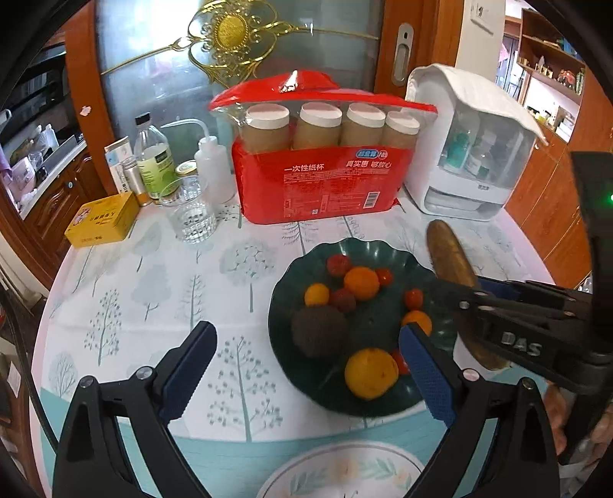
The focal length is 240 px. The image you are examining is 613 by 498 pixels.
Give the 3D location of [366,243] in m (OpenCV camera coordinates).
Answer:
(0.091, -0.024, 0.340)

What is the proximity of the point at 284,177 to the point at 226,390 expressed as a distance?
0.916ft

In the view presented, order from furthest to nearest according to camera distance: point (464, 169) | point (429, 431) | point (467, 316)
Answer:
point (464, 169) > point (429, 431) > point (467, 316)

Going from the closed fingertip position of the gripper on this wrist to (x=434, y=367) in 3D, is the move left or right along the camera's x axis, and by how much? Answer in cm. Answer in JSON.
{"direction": "right", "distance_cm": 5.0}

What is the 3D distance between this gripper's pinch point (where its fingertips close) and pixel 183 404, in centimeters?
8.0

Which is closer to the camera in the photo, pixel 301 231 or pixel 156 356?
pixel 156 356

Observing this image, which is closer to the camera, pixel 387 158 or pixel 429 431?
pixel 429 431

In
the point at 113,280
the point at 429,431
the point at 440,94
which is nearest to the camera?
the point at 429,431

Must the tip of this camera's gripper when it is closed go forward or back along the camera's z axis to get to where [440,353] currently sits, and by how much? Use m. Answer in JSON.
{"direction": "back", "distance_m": 0.051}

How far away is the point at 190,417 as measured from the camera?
199 millimetres

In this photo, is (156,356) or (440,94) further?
(440,94)

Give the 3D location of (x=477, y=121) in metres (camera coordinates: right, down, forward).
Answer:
(0.299, -0.239, 0.272)

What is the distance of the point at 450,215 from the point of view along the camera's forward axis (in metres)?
0.431

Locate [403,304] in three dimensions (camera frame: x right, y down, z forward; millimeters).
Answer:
(133, 61, 296)

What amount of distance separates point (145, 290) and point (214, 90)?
1.334 ft

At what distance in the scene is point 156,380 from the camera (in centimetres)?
6.4

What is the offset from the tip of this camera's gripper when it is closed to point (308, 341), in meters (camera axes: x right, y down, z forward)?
(0.004, 0.045, 0.088)

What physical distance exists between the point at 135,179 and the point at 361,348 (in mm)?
509

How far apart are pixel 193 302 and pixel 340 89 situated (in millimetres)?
350

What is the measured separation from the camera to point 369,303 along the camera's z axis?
0.974 ft

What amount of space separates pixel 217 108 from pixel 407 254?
1.070ft

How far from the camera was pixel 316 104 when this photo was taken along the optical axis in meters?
0.256

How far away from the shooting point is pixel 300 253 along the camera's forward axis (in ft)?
1.165

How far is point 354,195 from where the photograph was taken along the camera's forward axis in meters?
0.370

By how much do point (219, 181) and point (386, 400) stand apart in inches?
16.53

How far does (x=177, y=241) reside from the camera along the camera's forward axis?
1.192 ft

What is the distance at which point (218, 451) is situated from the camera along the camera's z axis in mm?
179
